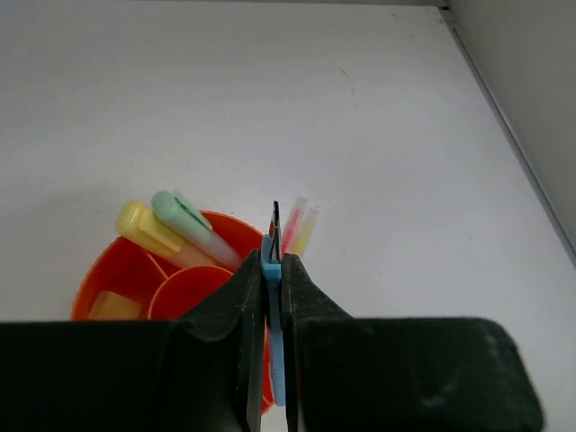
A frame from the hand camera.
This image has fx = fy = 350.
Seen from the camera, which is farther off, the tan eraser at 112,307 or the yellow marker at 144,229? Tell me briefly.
The tan eraser, by depth.
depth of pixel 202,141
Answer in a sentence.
It's about 37.1 cm away.
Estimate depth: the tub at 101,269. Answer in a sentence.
I'd estimate 22.5 cm.
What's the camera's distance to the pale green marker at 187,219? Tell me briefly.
Roughly 22.1 cm.
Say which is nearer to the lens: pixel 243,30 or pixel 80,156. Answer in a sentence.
That would be pixel 80,156.
